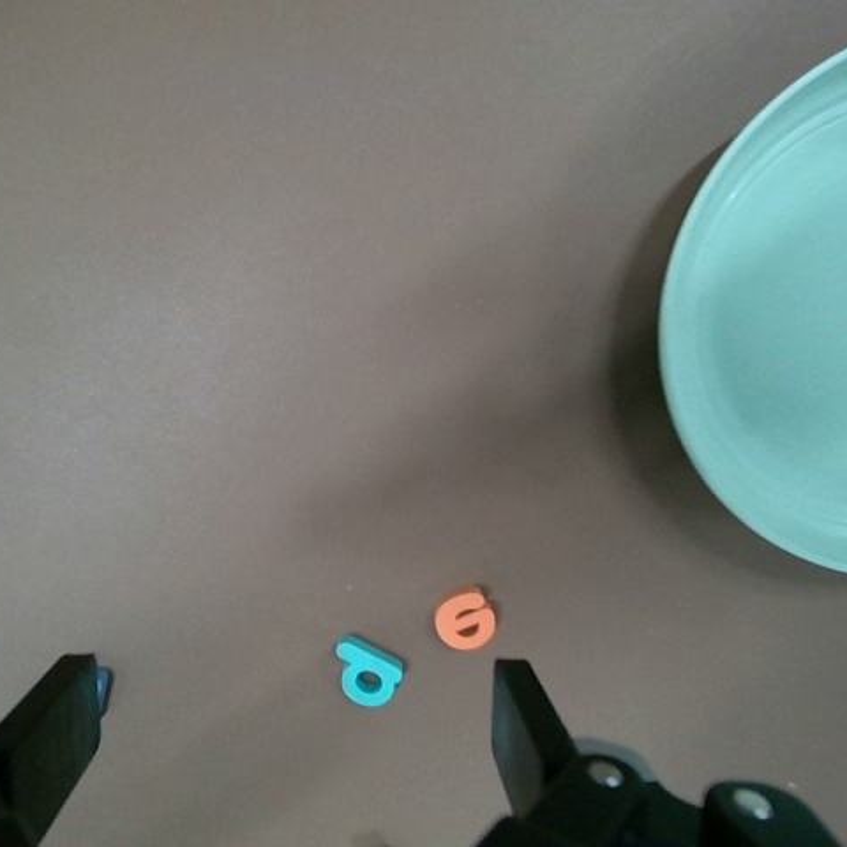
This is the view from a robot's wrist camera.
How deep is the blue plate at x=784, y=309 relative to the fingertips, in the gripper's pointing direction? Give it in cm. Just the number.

10.9

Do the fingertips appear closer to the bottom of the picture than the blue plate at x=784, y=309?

yes

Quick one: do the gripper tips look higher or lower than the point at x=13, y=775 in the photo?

higher

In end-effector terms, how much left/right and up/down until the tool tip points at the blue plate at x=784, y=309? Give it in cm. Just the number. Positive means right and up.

18.2, 9.3

